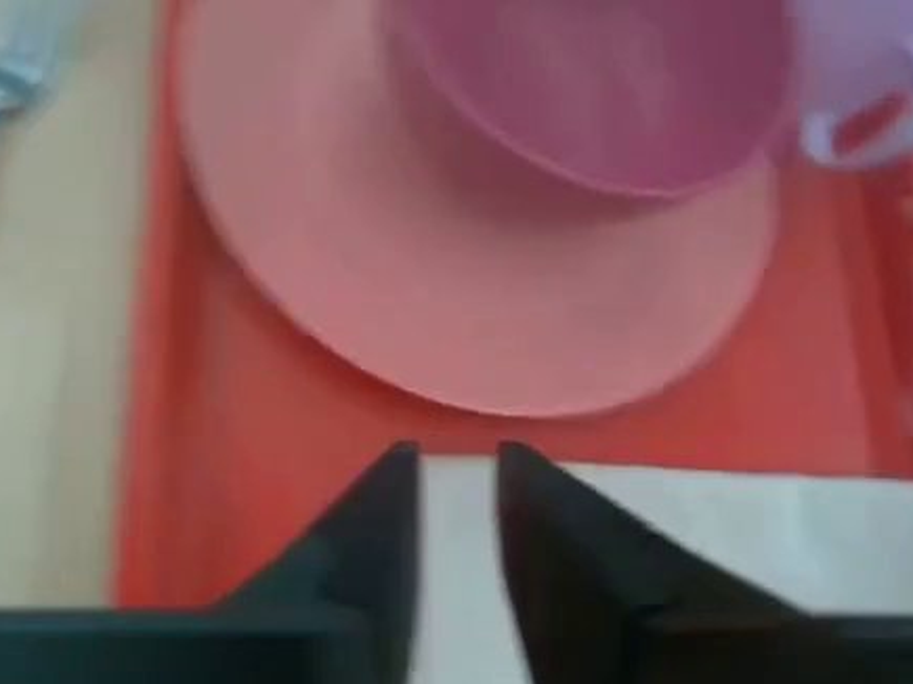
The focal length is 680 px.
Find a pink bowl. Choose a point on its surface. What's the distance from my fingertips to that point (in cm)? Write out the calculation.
Where the fingertips would meet: pixel (459, 490), depth ≈ 10.9 cm
Pink bowl: pixel (620, 95), depth ≈ 27.4 cm
Forward = object depth - fingertip depth = 27.4 - 10.9 = 16.5 cm
Right of the fingertips ≈ 8.2 cm
Down from the fingertips ≈ -13.2 cm
Distance = sqrt(forward^2 + right^2 + down^2) = sqrt(16.5^2 + 8.2^2 + (-13.2)^2) = 22.7 cm
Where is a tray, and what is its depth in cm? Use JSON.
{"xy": [836, 391], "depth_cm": 30.1}
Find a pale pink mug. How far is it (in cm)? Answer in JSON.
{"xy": [878, 43], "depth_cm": 26.5}
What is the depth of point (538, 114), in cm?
27.5
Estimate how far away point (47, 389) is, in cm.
22.2
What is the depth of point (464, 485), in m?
0.238
